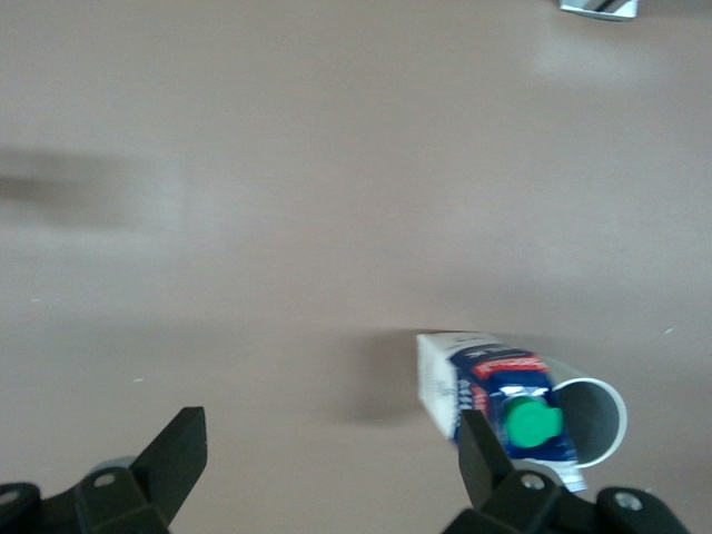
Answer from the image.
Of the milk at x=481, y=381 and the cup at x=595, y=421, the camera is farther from the cup.
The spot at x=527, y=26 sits 45.1 cm from the camera.
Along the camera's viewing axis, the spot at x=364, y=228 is 45.5 cm out.
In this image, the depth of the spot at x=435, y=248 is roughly 46.0 cm.
